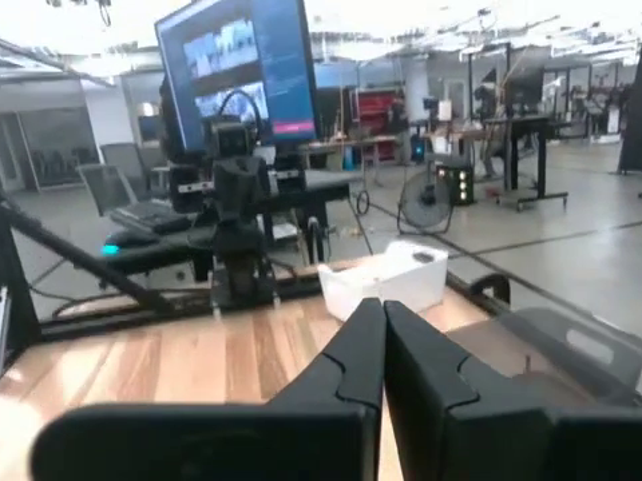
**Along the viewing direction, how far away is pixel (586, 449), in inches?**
1.4in

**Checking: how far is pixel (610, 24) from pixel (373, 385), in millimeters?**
6686mm

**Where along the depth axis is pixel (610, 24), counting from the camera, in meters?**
5.093m

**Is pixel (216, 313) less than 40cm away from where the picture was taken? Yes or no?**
no

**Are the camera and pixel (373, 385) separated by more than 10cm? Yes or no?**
no

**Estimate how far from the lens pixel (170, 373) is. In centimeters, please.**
60.6cm

